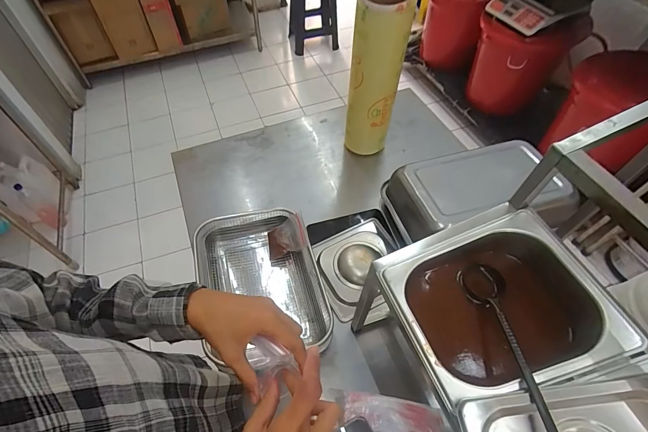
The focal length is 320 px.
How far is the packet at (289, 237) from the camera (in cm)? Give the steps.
Endpoints: (289, 213), (289, 258)
Physical span ~ 9.0 cm
Apparent span = 258 - 213 = 45 px
Depth = focal length * physical span / apparent span = 320 * 9.0 / 45 = 64.0 cm
